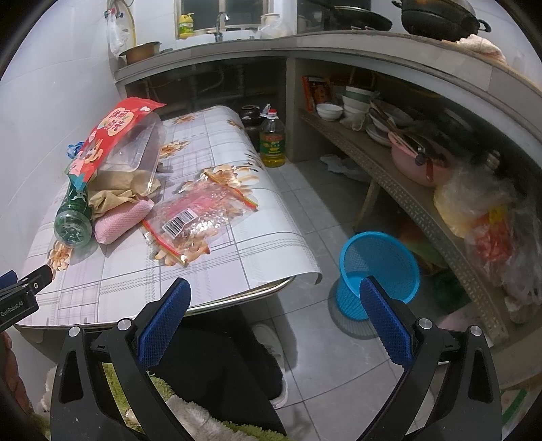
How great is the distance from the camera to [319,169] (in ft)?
3.993

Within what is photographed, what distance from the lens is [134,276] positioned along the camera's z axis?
8.23 inches

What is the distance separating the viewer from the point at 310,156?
1.254m

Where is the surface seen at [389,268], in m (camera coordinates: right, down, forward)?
(0.378, 0.152, 0.622)

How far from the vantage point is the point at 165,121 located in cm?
64.0

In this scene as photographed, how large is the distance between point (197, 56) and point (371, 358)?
1.560 m

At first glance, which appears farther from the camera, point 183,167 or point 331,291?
point 331,291

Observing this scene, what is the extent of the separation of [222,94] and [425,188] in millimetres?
1389

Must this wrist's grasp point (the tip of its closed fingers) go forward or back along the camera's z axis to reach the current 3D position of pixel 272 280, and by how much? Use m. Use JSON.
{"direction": "forward", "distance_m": 0.082}

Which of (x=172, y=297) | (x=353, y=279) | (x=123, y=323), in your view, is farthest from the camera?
(x=353, y=279)

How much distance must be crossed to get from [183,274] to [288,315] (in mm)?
507

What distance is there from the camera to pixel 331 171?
1.186 m

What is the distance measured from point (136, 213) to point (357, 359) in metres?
0.690

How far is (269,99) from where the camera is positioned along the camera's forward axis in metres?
1.416

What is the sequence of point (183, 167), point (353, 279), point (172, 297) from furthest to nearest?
point (353, 279) > point (183, 167) > point (172, 297)

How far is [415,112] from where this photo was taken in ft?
2.079

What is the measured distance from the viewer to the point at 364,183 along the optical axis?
112.6cm

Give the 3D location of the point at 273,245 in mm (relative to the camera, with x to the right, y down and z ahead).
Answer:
(-4, 25, 243)

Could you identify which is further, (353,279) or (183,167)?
(353,279)

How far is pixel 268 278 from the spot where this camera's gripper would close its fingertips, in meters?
0.087

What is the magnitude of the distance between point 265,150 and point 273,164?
0.101 meters

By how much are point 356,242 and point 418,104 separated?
71.4 cm

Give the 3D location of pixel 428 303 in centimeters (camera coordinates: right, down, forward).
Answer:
(58.4, 30.8, 61.1)

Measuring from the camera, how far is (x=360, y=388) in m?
0.450

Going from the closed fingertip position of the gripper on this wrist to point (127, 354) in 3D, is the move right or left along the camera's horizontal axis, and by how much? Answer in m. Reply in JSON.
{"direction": "left", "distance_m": 0.051}

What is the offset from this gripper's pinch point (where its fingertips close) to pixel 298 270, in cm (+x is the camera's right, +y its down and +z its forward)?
(2.2, 1.4, 9.3)

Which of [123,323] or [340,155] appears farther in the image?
[340,155]
